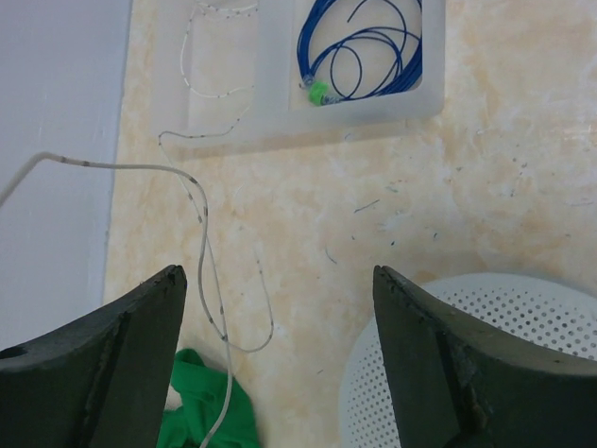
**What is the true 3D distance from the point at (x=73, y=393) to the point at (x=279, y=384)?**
34.5cm

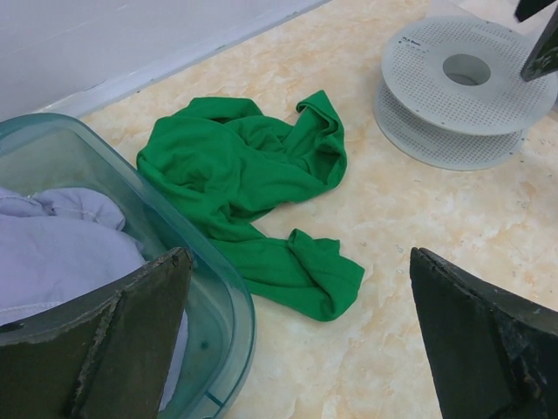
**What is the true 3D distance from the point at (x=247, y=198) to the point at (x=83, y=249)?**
15.7cm

